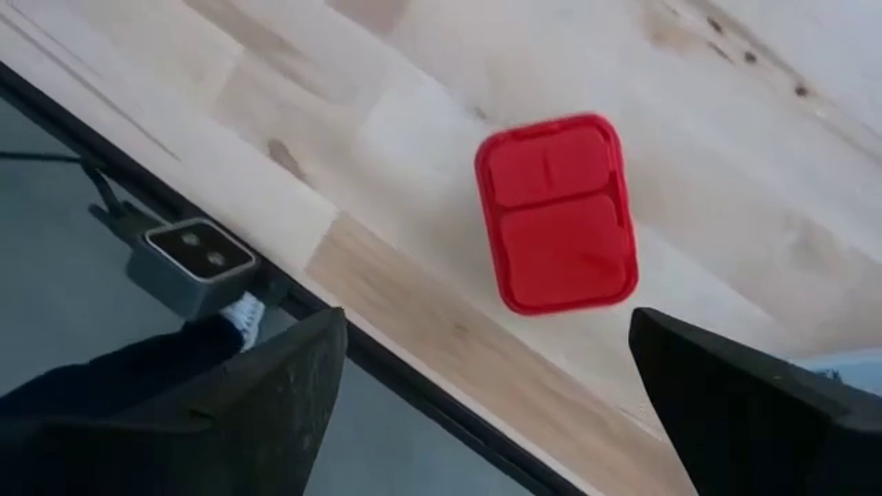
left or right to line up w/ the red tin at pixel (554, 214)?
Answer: Right
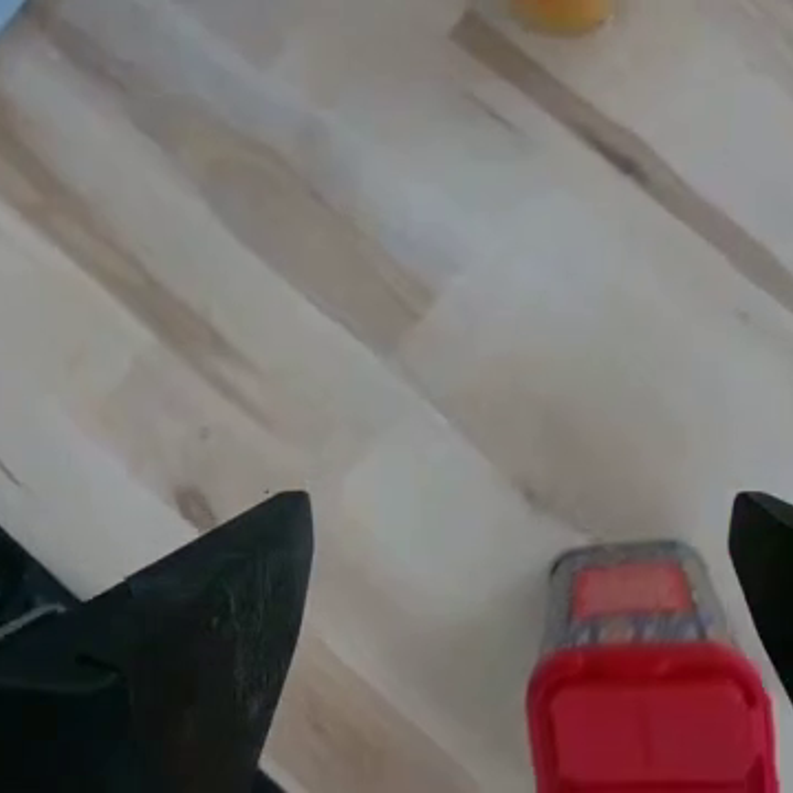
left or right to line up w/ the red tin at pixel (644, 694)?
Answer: Right
